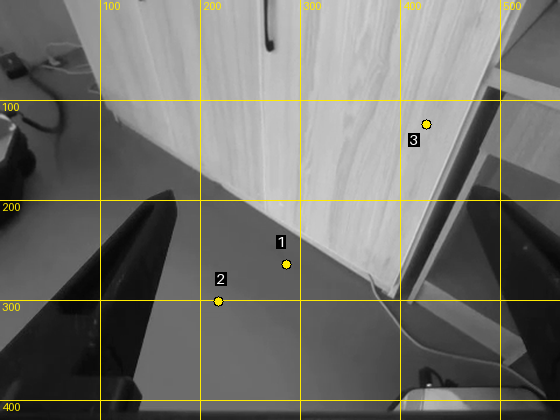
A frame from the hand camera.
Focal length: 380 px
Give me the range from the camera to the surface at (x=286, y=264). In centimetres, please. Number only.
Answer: 112.0
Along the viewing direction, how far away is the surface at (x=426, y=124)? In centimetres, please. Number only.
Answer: 66.8
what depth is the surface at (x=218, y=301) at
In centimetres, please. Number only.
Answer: 104.1
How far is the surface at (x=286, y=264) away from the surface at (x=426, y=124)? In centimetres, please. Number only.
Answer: 59.6
